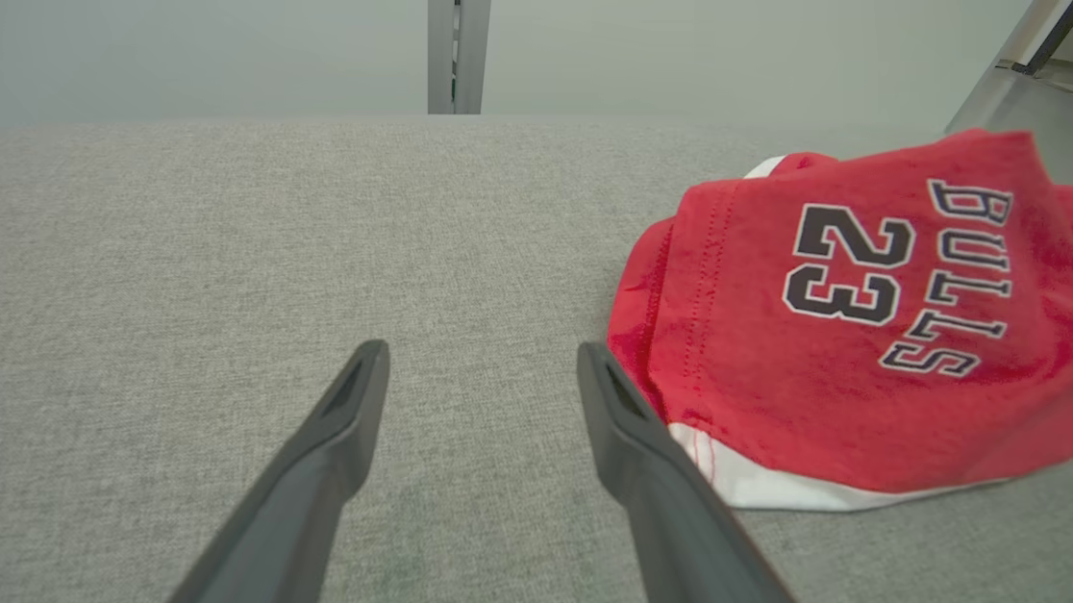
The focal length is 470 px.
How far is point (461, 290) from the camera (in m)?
0.194
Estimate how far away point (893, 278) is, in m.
0.140
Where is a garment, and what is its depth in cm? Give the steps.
Position in the image: (847, 335)
Edges: (831, 159), (878, 506)
Span in pixels = sqrt((878 - 831)**2 + (506 - 159)**2) = 350 px
True span ~ 11.3 cm
Distance = focal length * true span / span in pixels = 470 * 11.3 / 350 = 15.2 cm
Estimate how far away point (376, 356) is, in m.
0.096
